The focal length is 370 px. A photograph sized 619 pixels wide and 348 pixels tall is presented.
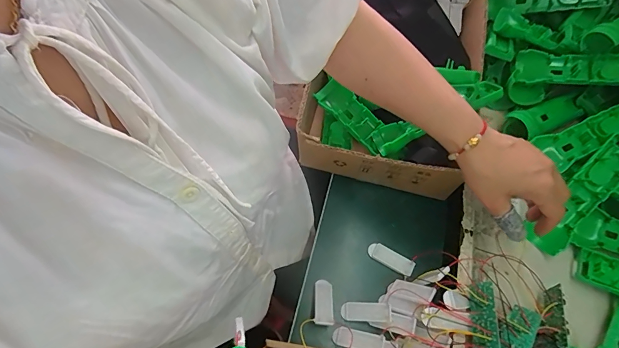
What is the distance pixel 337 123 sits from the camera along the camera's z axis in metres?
0.497

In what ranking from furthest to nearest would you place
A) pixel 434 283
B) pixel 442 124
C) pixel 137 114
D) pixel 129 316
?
1. pixel 434 283
2. pixel 442 124
3. pixel 129 316
4. pixel 137 114

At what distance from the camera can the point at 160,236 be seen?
238mm

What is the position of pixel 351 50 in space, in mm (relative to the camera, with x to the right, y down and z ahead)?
(40, -119, 359)

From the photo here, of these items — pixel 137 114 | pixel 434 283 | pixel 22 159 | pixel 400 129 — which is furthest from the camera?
pixel 400 129

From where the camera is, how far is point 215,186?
0.260m

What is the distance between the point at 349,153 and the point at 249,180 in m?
0.163

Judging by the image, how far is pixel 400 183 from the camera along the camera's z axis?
1.541 ft

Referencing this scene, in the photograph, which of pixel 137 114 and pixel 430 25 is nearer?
pixel 137 114

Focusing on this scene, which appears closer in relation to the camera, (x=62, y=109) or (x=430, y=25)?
(x=62, y=109)

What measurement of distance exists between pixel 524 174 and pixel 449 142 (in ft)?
0.236

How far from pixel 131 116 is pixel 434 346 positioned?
350mm

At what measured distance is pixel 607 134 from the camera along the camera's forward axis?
0.451m

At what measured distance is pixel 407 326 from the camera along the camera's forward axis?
40.2cm

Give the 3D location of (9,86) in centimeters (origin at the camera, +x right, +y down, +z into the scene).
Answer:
(-12.5, -3.6, 15.5)

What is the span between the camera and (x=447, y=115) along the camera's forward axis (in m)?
0.343

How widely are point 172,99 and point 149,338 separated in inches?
7.01

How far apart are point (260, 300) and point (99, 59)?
382mm

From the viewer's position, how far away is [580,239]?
45.1 centimetres

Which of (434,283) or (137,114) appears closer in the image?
(137,114)

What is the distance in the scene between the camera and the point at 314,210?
20.40 inches

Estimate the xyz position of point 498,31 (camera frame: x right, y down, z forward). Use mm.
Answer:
(258, -195, 511)

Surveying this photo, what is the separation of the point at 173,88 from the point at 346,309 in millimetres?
320
